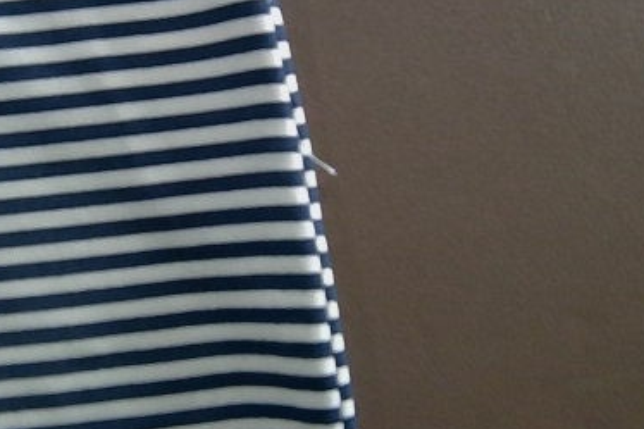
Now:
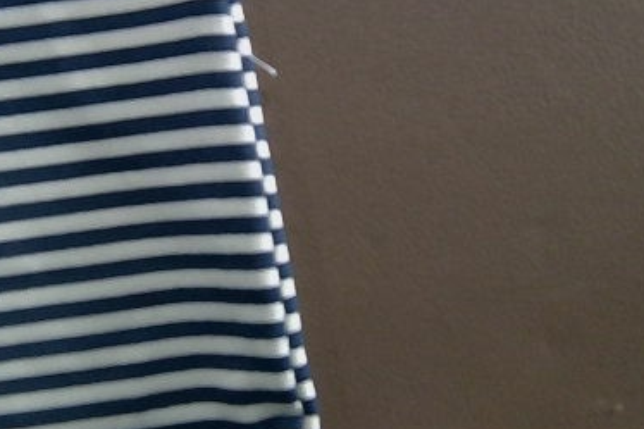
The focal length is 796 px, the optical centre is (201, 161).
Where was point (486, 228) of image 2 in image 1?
[529, 320]
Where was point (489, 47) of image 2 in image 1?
[534, 150]
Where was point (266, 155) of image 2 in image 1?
[324, 249]
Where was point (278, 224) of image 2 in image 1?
[334, 315]
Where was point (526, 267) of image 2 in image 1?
[567, 358]
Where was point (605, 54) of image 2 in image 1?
[642, 158]
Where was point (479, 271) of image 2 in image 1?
[523, 361]
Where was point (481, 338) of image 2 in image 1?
[524, 425]
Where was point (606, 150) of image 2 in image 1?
[643, 248]
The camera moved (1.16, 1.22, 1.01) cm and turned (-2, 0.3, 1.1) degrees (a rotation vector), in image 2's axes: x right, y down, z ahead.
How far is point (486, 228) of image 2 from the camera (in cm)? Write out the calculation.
Match in image 1: (529, 320)
Lens distortion: small
With the camera's turn undone = (529, 320) rotated by (2, -0.3, -1.1) degrees = (525, 285)
Shift in y = 285 - 228 = 57 px
Pixels from centre = 285 - 161 = 124 px
Depth = (focal length × move down - pixels from centre × move ahead) / shift = (796 × 1.22 - 124 × 1.01) / 57 = (971.12 - 125.24) / 57 = 845.88 / 57 = 14.8 cm
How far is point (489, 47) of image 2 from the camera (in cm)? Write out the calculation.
Match in image 1: (534, 150)
Lens distortion: small
With the camera's turn undone = (534, 150) rotated by (2, -0.3, -1.1) degrees = (529, 116)
Shift in y = 116 - 47 = 69 px
Pixels from centre = 116 - 161 = -45 px
Depth = (focal length × move down - pixels from centre × move ahead) / shift = (796 × 1.22 - (-45) × 1.01) / 69 = (971.12 - (-45.45)) / 69 = 1016.57 / 69 = 14.7 cm
